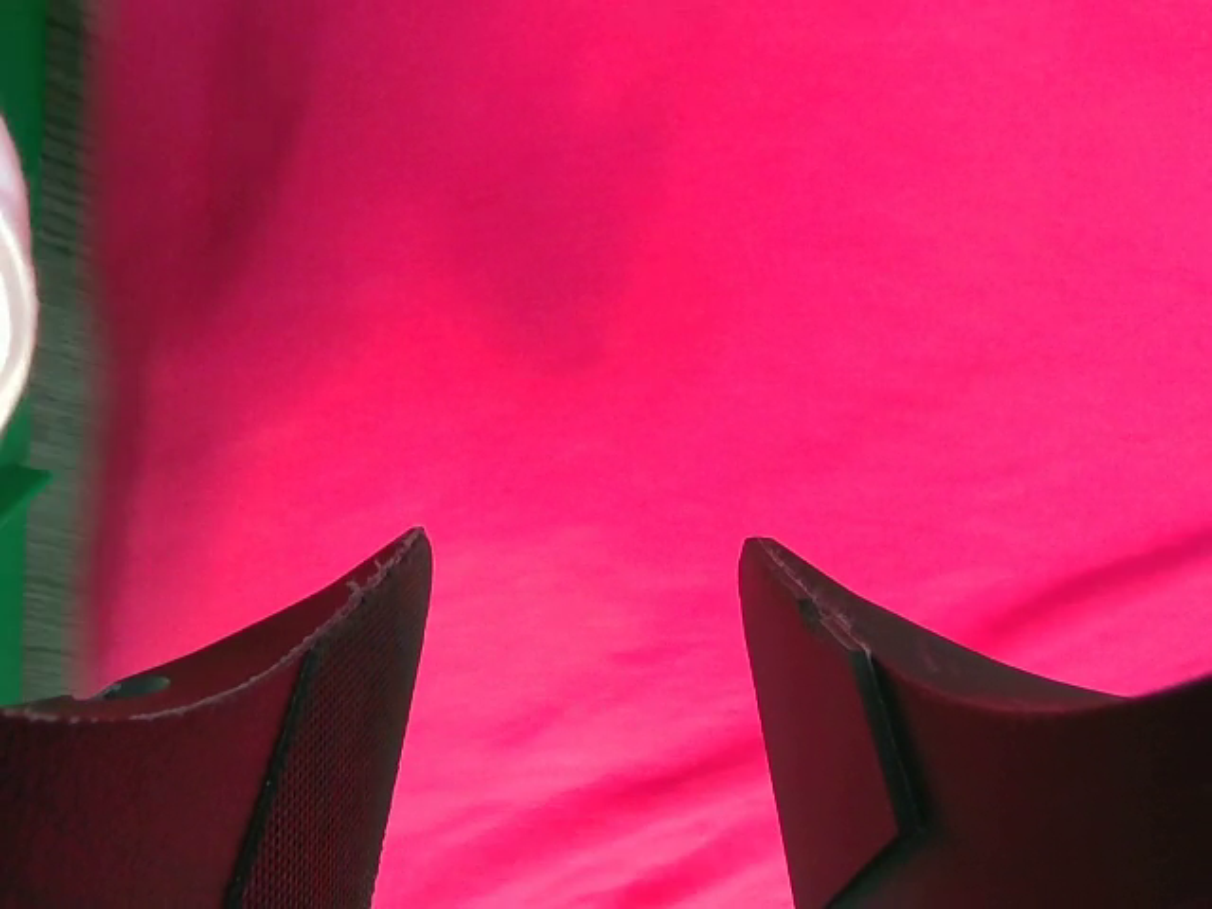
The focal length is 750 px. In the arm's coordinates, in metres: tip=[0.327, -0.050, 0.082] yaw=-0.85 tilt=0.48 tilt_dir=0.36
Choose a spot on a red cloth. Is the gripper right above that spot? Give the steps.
Red cloth: pixel (599, 292)
Spot straight below the gripper: (549, 423)
Gap right in the image ≈ 0.014 m
Gap up in the image ≈ 0.037 m
Image right, in the arm's axes = (cos(yaw), sin(yaw)) = (cos(-0.85), sin(-0.85)) = (0.660, -0.751)
Image up, in the arm's axes = (-sin(yaw), cos(yaw)) = (0.751, 0.660)
Move = gap right × image right + gap up × image up = 0.014 × (0.660, -0.751) + 0.037 × (0.751, 0.660) = (0.037, 0.014) m
Goal = tip + move = (0.327, -0.050) + (0.037, 0.014) = (0.364, -0.036) m
Distance to move = √(0.037² + 0.014²) = 0.040 m
Lined up (within 0.02 m)? 0.040 ≥ 0.02, so no
